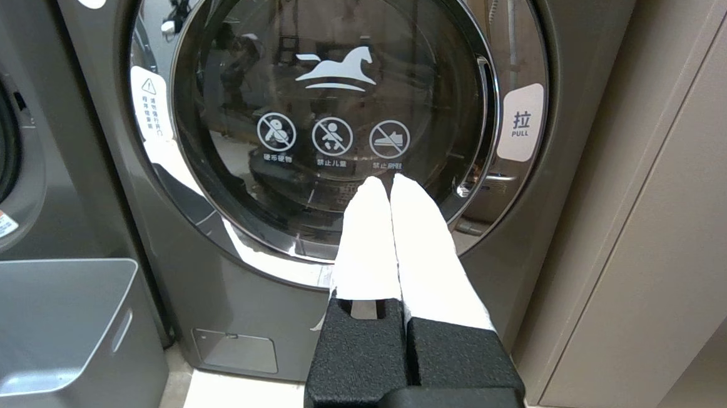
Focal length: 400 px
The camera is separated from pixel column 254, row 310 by 706 mm.
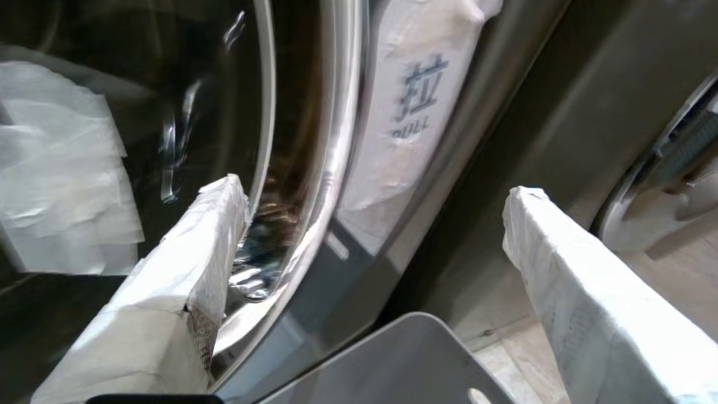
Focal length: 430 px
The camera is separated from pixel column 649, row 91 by 256 mm.
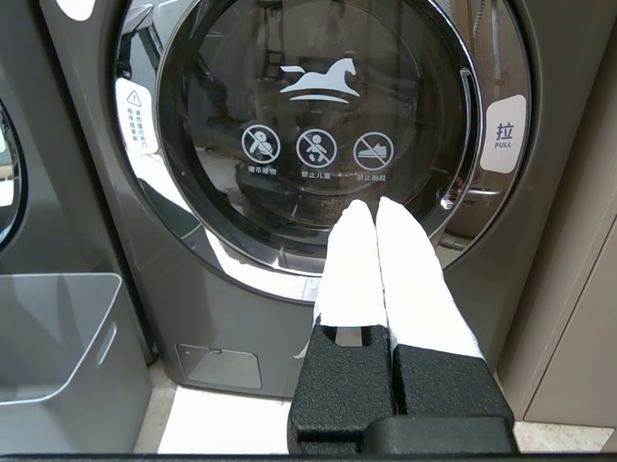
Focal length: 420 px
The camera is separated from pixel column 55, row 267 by 754 mm.
